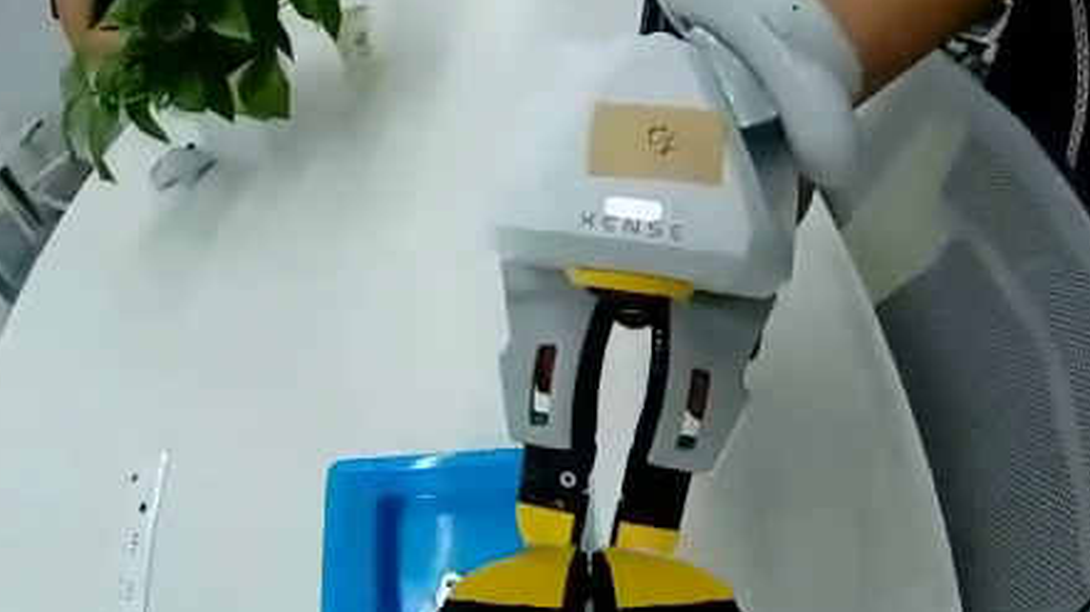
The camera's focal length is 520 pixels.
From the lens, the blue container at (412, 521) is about 28.9 centimeters away.
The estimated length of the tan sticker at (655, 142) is 2.5 centimeters.
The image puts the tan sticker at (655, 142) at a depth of 9.3 centimeters.
